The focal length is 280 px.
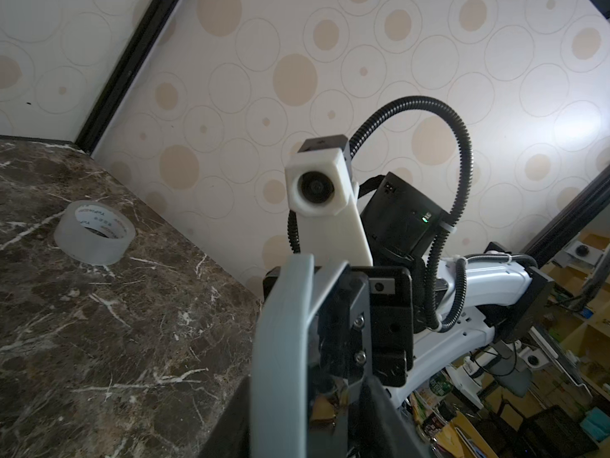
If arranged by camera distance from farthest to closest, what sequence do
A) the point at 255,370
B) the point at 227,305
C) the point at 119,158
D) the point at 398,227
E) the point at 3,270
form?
1. the point at 119,158
2. the point at 227,305
3. the point at 3,270
4. the point at 398,227
5. the point at 255,370

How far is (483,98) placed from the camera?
63.7 centimetres

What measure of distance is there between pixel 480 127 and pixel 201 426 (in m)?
0.765

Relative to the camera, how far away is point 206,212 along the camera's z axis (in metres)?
0.739

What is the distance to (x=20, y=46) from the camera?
0.483m

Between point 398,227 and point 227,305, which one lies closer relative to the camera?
point 398,227

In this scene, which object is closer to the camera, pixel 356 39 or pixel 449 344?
pixel 449 344

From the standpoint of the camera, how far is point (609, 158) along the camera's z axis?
641 millimetres

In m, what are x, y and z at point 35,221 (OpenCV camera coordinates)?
(-0.403, -0.010, 0.425)

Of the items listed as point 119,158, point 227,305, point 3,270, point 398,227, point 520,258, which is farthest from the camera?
point 119,158

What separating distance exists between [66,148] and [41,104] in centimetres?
8.5

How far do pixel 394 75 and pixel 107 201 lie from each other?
668mm

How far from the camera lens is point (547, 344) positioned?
59.1cm

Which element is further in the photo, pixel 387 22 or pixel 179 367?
pixel 387 22

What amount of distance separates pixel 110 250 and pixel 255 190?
350 millimetres

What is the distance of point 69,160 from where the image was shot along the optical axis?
1.940 feet

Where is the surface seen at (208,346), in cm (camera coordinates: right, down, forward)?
(-16.0, 18.3, 46.6)

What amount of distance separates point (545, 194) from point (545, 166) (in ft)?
0.202

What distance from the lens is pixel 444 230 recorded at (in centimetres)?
23.7

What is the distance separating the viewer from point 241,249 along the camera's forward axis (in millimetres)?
751

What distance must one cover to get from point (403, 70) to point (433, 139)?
0.162 meters

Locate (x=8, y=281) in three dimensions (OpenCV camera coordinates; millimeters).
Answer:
(-351, 58, 336)

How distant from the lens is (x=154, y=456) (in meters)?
0.302
